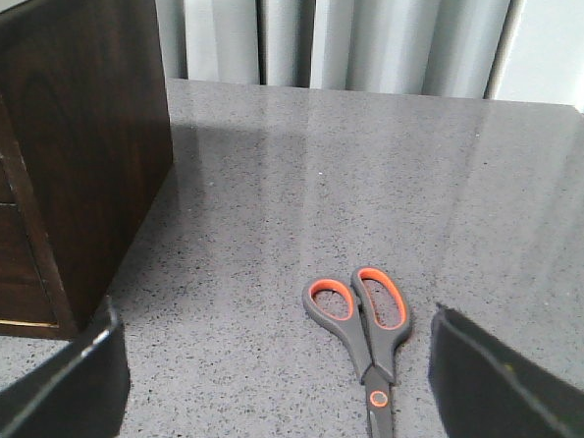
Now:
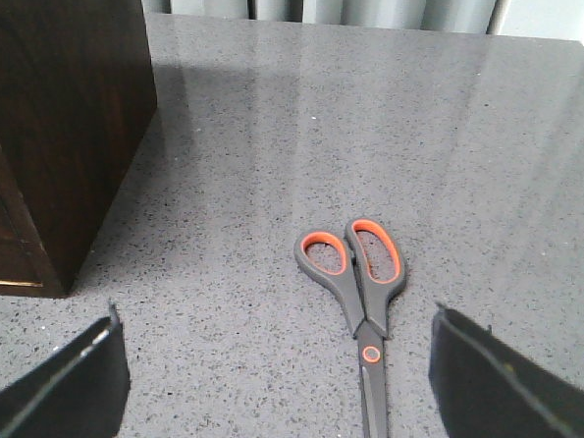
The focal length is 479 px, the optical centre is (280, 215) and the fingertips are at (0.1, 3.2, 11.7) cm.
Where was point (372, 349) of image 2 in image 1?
[380, 393]
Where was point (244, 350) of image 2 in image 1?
[253, 393]
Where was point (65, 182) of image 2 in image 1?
[86, 226]
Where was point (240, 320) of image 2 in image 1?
[249, 364]
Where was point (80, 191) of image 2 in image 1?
[100, 237]
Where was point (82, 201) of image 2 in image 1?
[101, 247]
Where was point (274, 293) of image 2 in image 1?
[282, 338]
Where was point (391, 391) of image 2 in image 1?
[398, 436]
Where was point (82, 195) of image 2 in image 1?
[101, 241]
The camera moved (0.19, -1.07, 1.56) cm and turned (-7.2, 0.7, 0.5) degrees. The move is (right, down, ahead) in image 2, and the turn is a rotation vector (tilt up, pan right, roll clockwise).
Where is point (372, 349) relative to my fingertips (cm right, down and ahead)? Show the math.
Match in image 1: (380, 393)
Lens distortion: small
With the camera's turn undone = (380, 393) rotated by (7.2, -0.7, -0.5) degrees = (372, 326)
Shift in y = 326 − 349 = -23 px
Pixels from centre = 326 − 215 = 111 px
Depth = (focal length × move down − pixels from centre × move ahead) ÷ shift = (479 × (-1.07) − 111 × 1.56) ÷ (-23) = (-512.53 − 173.16) ÷ (-23) = -685.69 ÷ (-23) = 29.8 cm
Right of the camera = (x − centre x) × depth ÷ focal length = (372 − 280) × 29.8 ÷ 479 = 5.7 cm
Down from the camera = (y − centre y) × depth ÷ focal length = (349 − 215) × 29.8 ÷ 479 = 8.3 cm
Offset = (right, down, depth) − fingertips = (5.7, 8.3, 29.8) − (0.1, 3.2, 11.7) = (5.6, 5.1, 18.1) cm
Would closing now pinch that exact spot? no
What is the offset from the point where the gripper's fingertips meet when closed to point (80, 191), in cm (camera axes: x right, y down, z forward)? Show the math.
Match in image 1: (100, 237)
Lens distortion: small, but the point shifts too little to triangulate reliably
Depth ≈ 33.4 cm
Right of the camera ≈ -13.8 cm
Down from the camera ≈ -1.6 cm
Offset = (right, down, depth) − fingertips = (-13.8, -1.6, 33.4) − (0.1, 3.2, 11.7) = (-13.9, -4.8, 21.7) cm
Would closing now pinch that exact spot? no
